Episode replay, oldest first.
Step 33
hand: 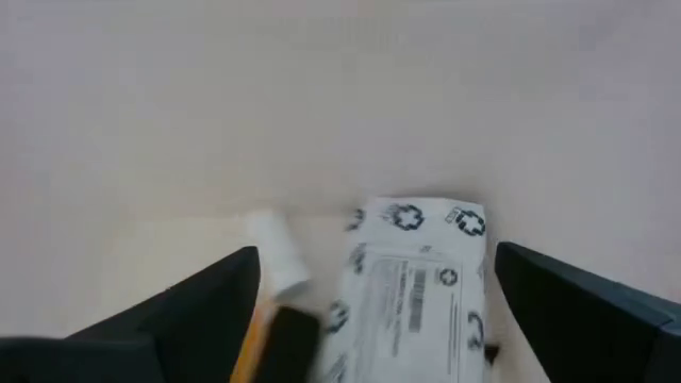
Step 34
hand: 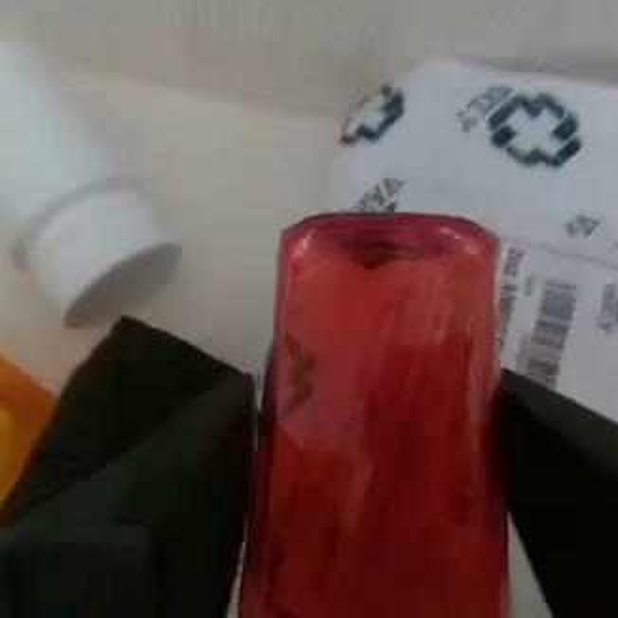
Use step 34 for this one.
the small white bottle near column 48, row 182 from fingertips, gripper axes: 9.5 cm to the left, then 1.8 cm up, then 10.2 cm forward
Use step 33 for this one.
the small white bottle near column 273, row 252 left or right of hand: Left
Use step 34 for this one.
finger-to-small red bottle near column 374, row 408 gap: 2.4 cm
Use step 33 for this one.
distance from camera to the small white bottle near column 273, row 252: 34.2 cm
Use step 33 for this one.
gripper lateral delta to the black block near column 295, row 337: 5.2 cm to the left
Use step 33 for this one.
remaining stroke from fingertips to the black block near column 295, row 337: 14.1 cm
